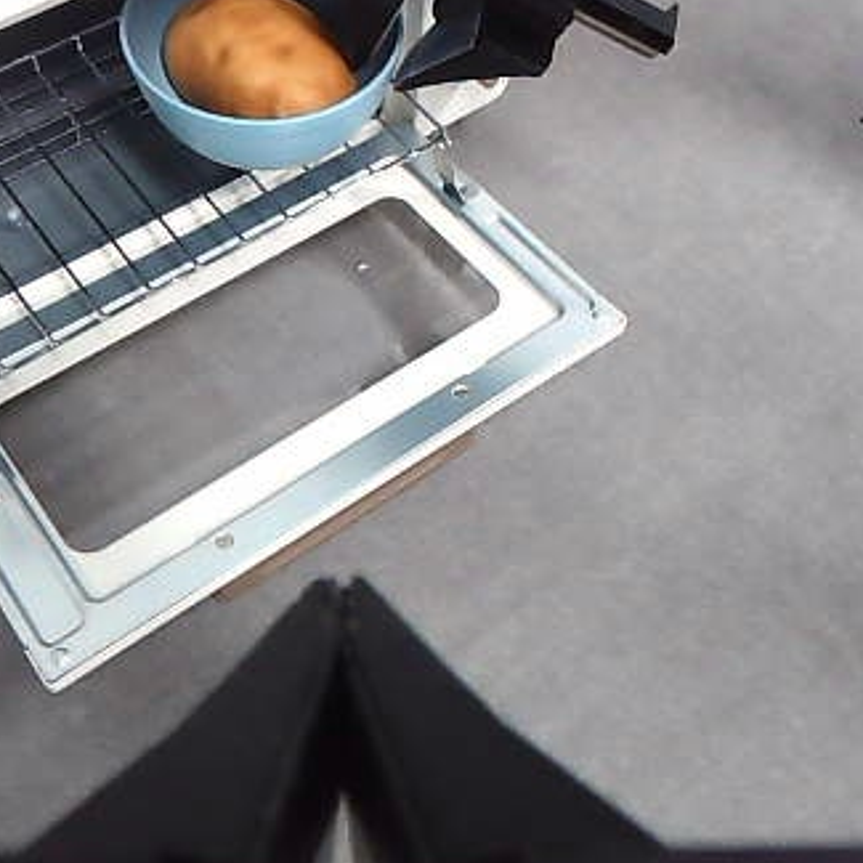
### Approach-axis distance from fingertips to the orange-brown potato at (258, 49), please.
It's 42.5 centimeters.

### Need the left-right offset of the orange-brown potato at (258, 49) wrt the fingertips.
About 3.5 centimeters to the left.

